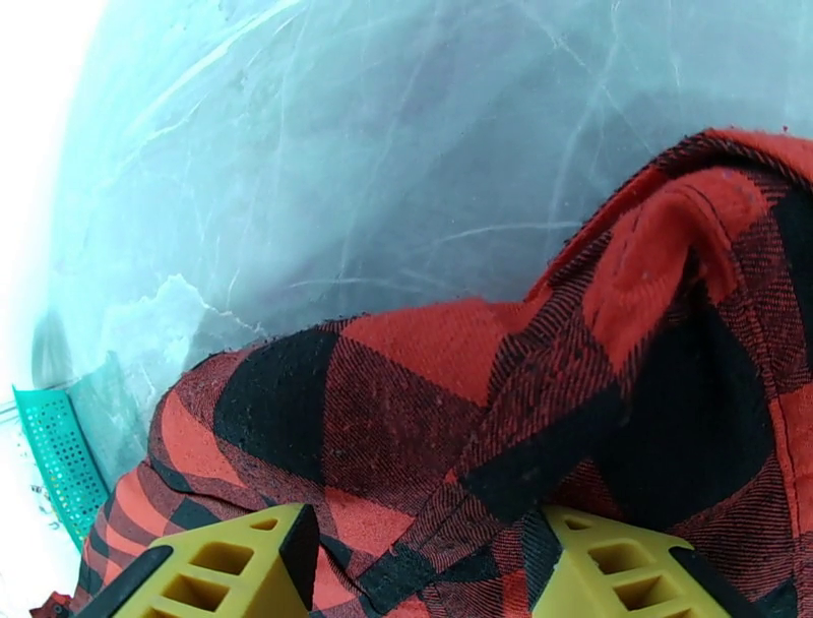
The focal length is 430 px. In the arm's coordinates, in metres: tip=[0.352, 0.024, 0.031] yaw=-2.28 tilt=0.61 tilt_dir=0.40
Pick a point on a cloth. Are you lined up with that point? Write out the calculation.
Cloth: pixel (639, 428)
Going straight down, the gripper lands at: (428, 525)
Error right in the picture ~ 0.041 m
Error up in the picture ~ 0.034 m
Picture right, in the arm's axes = (cos(yaw), sin(yaw)) = (cos(-2.28), sin(-2.28)) = (-0.651, -0.759)
Picture up, in the arm's axes = (-sin(yaw), cos(yaw)) = (0.759, -0.651)
Move = error right * picture right + error up * picture up = 0.041 * (-0.651, -0.759) + 0.034 * (0.759, -0.651) = (-0.001, -0.053) m
New position = tip + move = (0.352, 0.024) + (-0.001, -0.053) = (0.351, -0.029) m
Distance to move = sqrt((-0.001)**2 + (-0.053)**2) = 0.053 m
Lined up (within 0.02 m)? 0.053 >= 0.02, so no
